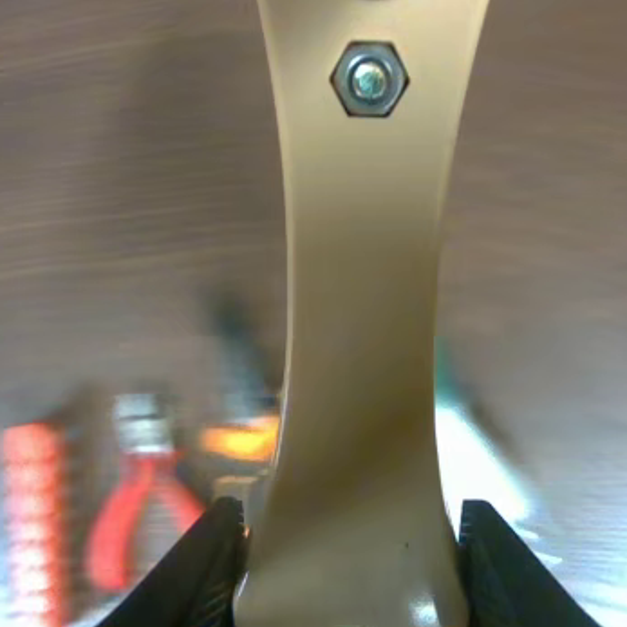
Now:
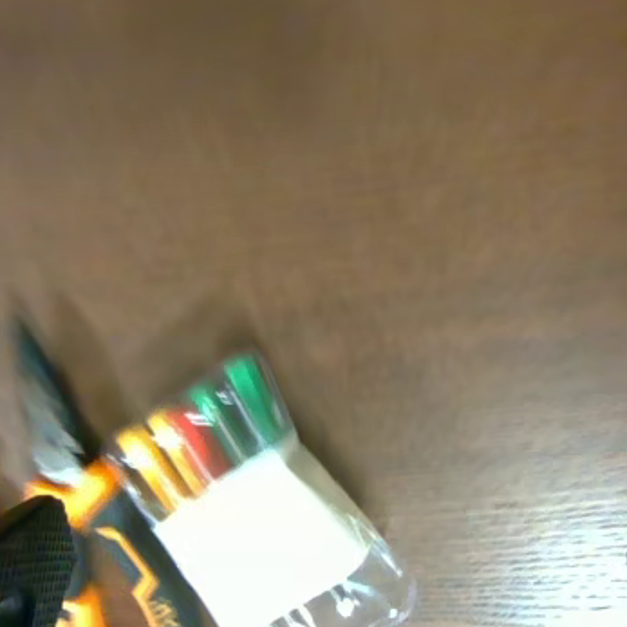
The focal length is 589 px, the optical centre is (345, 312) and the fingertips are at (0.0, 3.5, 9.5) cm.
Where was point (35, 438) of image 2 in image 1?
[225, 385]
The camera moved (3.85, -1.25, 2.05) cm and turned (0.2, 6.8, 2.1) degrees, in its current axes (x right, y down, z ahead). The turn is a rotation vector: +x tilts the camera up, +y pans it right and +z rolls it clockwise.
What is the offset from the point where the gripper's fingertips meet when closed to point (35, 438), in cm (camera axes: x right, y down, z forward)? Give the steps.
Match in image 1: (225, 385)
Lens distortion: small
With the camera's turn undone = (225, 385) rotated by (-0.2, -6.8, -2.1) degrees = (153, 395)
Disparity in x = 153 − 35 = 118 px
Pixels from centre = 153 − 345 = -192 px
Depth = (focal length × move right − pixels from centre × move ahead) / disparity = (589 × 3.85 − (-192) × 2.05) / 118 = (2267.65 − (-393.6)) / 118 = 2661.25 / 118 = 22.6 cm
Right of the camera ≈ -12.1 cm
Down from the camera ≈ 4.9 cm
From the fingertips = (right, down, depth) − fingertips = (-12.1, 4.9, 22.6) − (0.0, 3.5, 9.5) = (-12.1, 1.4, 13.1) cm
Is that point where the fingertips would close? no
